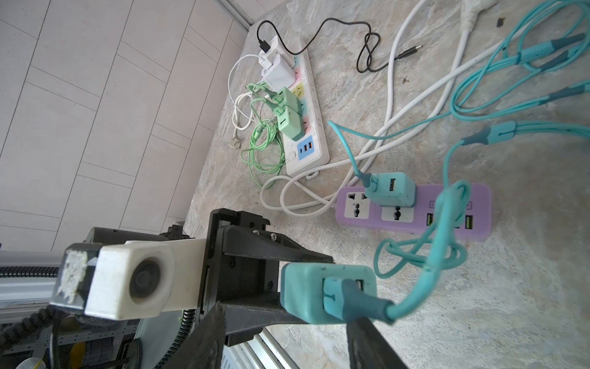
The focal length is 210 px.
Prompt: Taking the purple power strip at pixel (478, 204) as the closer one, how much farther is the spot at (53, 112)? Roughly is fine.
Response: 0.34m.

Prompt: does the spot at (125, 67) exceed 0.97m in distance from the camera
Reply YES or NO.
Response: NO.

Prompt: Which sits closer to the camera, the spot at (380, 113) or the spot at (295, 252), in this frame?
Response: The spot at (295, 252).

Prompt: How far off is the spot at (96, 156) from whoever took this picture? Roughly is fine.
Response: 0.61m.

